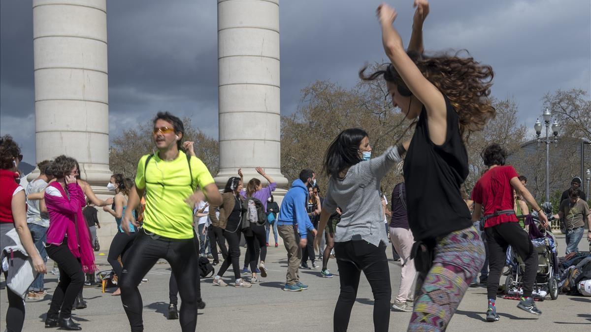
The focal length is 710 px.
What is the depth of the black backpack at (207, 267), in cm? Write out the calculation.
Opposite edges: (206, 257), (206, 278)
Real size: about 34.4 cm
Size in the image = 278 - 257 = 21 px
Depth = focal length * real size / size in the image = 710 * 34.4 / 21 = 1163.0 cm
